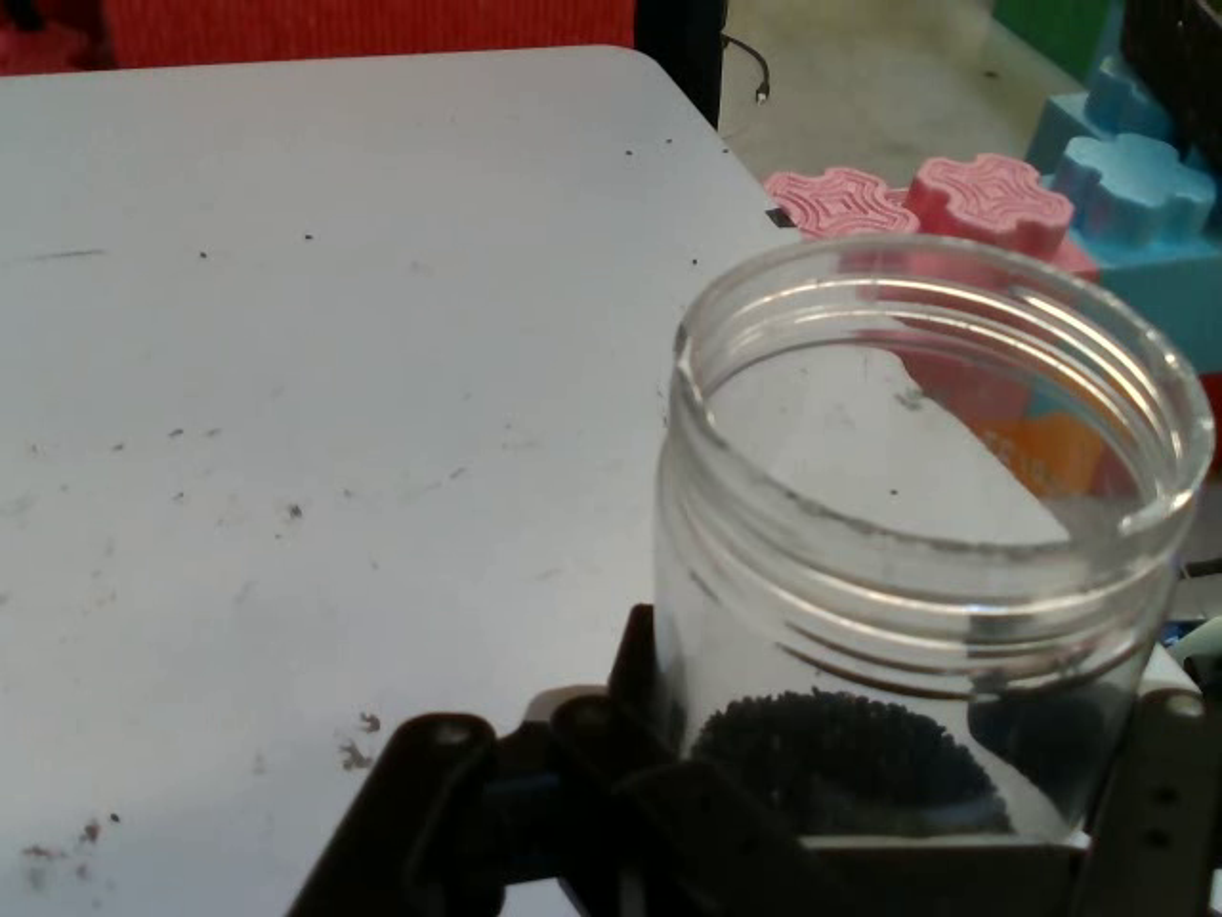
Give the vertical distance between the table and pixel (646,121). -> About 0.000 meters
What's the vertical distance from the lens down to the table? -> About 0.263 meters
